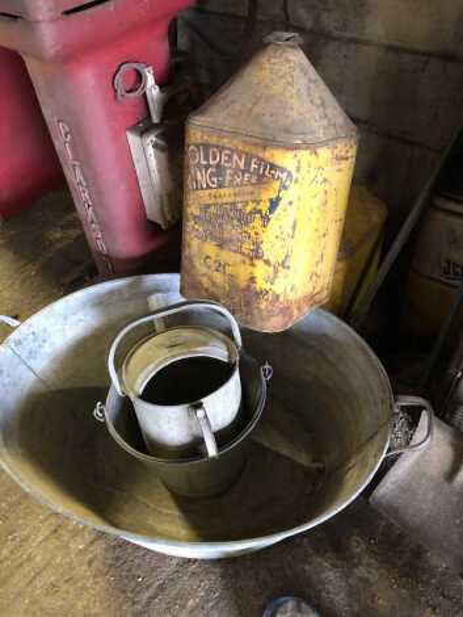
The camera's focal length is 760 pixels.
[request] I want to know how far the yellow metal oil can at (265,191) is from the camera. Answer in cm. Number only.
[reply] 120.4
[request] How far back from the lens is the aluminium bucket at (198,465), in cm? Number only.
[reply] 132.7
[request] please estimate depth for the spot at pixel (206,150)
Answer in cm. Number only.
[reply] 123.3
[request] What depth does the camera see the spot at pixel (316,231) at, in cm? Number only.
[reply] 126.1
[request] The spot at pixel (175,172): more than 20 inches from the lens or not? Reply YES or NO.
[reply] YES
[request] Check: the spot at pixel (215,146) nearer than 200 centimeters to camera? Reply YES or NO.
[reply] YES
